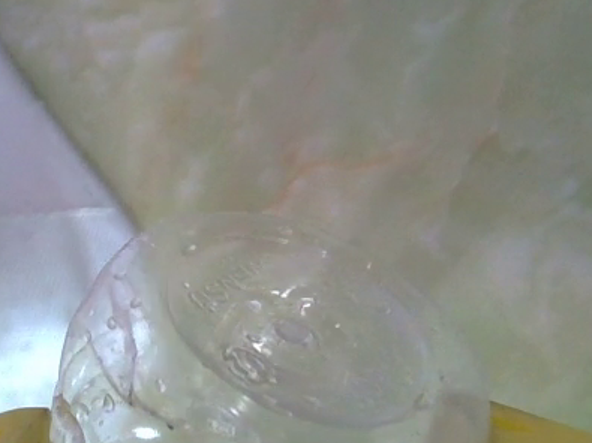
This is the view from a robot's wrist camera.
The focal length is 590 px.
1. So how far away from us is the bottle at (273, 398) in this picture?
I'd estimate 3.2 in.
2. In three-dimensional space, how far apart are the point at (20, 398) and the bottle at (273, 398)?
About 4.8 in.
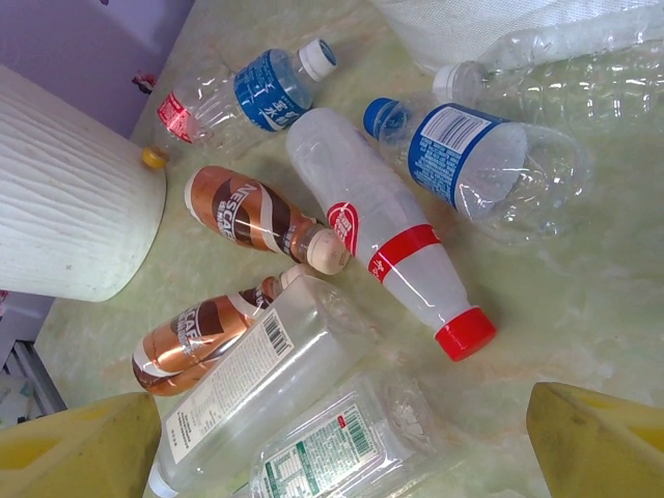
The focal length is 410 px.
3. So how far away from us is the green-white label at (342, 447) in this picture?
I'd estimate 7.9 in.
4. In three-dimensional space, how far apart are the point at (545, 210) and the green-white label at (342, 447)?
About 6.3 in.
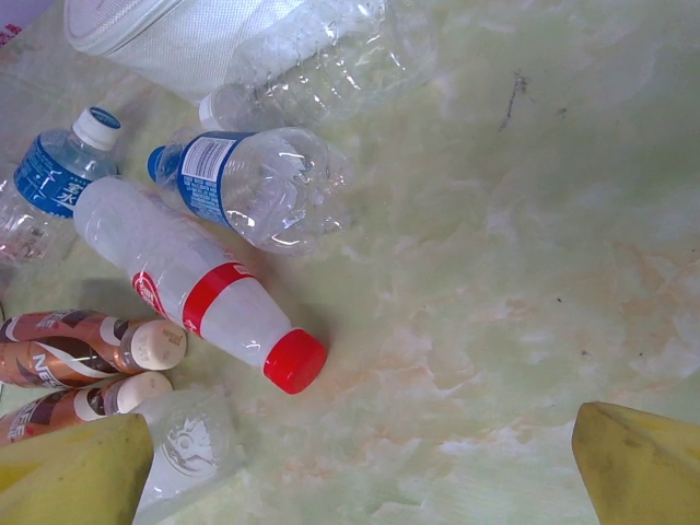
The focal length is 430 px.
5. So how far away from us is the point at (476, 83) in this picture?
I'd estimate 8.2 in.
6. In three-dimensional space, how far apart are the point at (179, 474) and the point at (476, 83)?
About 9.8 in.
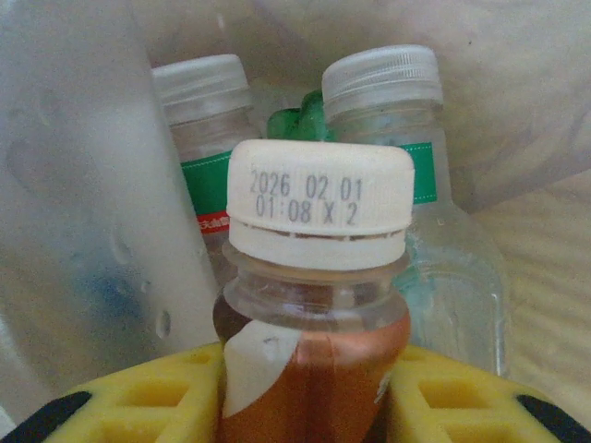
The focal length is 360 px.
7. So how far away from us is the point at (249, 249) in this picture?
I'd estimate 2.6 in.
8. In three-dimensional space, how far apart are the point at (345, 418) and the brown-wrapped bottle at (314, 370)?
About 0.5 in.
